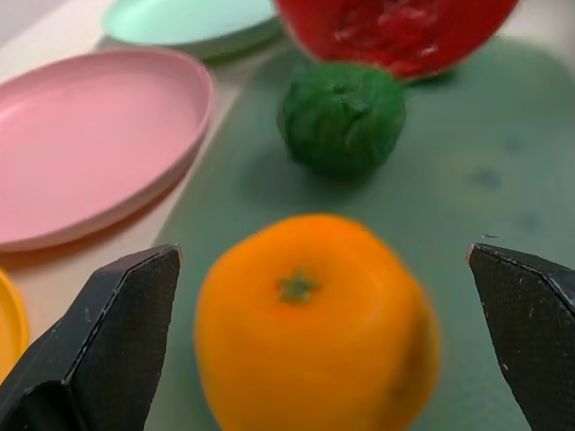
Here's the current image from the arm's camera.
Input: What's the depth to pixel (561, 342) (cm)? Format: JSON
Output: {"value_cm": 6.7}
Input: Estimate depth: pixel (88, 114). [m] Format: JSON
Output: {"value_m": 0.318}
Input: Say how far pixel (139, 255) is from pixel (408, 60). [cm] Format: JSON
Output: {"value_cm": 24.4}
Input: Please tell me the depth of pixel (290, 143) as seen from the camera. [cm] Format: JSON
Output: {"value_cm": 21.2}
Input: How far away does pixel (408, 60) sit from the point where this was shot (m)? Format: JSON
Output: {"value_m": 0.272}
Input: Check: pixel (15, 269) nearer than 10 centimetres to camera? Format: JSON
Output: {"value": false}
